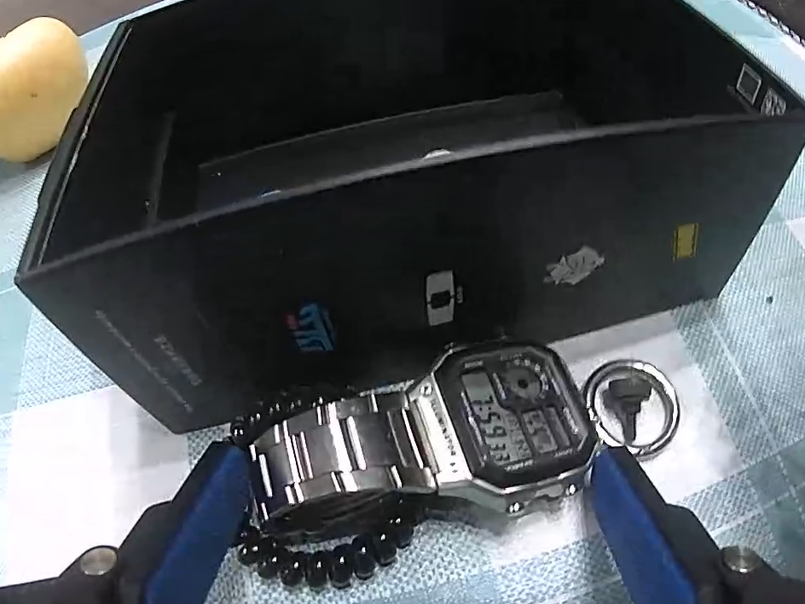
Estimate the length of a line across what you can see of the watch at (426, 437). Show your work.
Physical span ≈ 7.8 cm
Opposite edges: (252, 458), (591, 418)
Span in pixels = √((591 - 252)² + (458 - 418)²) = 341 px
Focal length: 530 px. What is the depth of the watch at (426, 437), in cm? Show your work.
Depth = focal length · physical span / span in pixels = 530 · 7.8 / 341 = 12.1 cm
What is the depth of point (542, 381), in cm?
12.1
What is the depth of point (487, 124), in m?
0.196
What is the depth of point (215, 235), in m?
0.082
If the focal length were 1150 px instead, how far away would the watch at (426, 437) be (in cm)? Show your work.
Depth = focal length · physical span / span in pixels = 1150 · 7.8 / 341 = 26.3 cm
